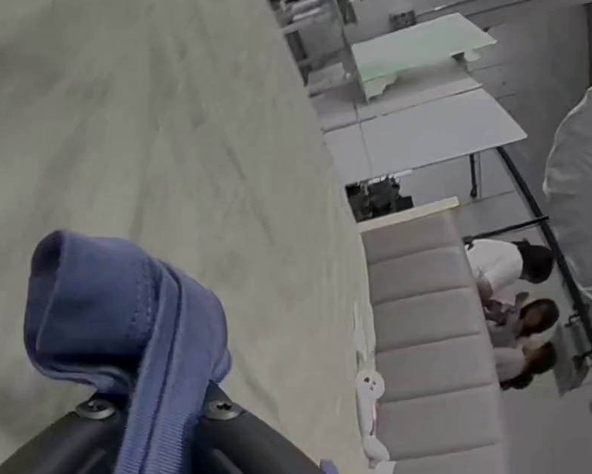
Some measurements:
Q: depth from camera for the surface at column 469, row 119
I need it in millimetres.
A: Around 3270 millimetres.
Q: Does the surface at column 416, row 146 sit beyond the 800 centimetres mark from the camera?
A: no
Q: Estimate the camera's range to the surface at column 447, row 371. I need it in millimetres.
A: About 1117 millimetres.
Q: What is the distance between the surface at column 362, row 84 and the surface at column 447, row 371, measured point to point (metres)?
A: About 3.280 metres, straight-line.
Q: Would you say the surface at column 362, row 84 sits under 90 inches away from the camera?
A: no
